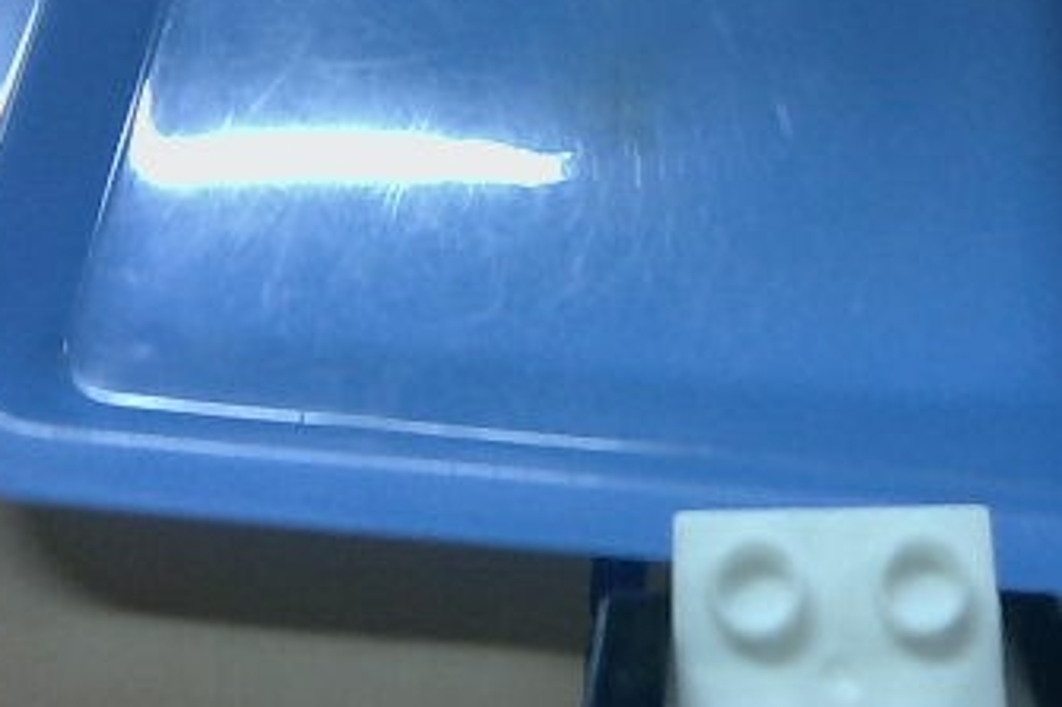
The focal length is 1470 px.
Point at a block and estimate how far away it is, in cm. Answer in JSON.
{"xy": [838, 645], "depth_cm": 14.2}
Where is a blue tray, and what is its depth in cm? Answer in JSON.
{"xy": [416, 169], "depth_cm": 31.8}
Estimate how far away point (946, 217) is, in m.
0.314
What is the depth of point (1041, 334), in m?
0.303
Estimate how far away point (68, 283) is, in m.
0.304
